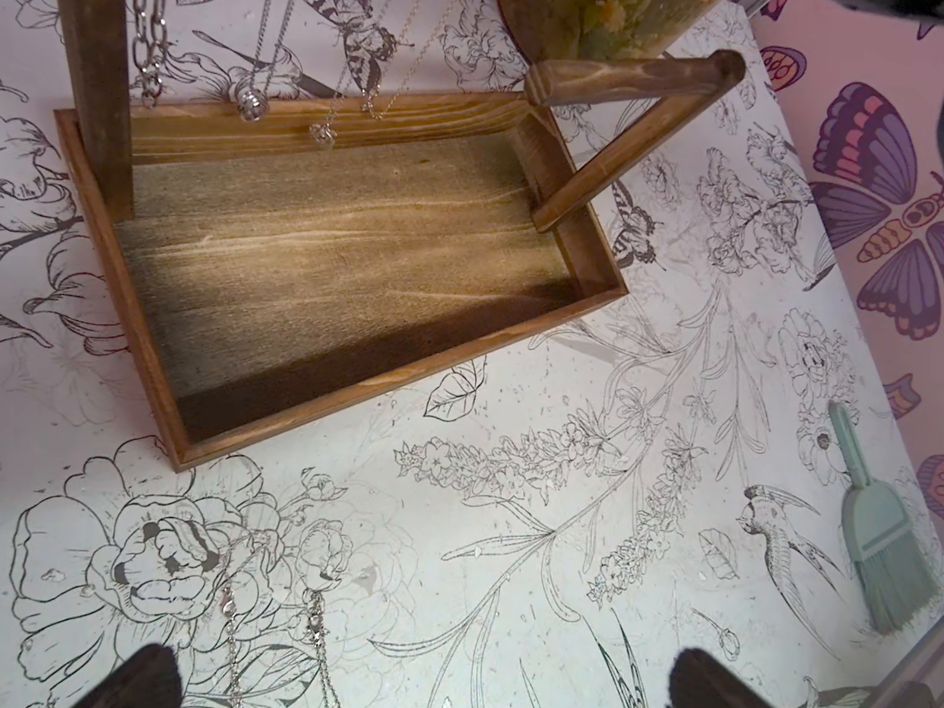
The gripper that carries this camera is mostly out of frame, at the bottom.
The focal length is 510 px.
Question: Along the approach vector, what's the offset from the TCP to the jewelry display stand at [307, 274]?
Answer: 8.6in along the approach axis.

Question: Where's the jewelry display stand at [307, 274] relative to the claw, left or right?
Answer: Should be left.

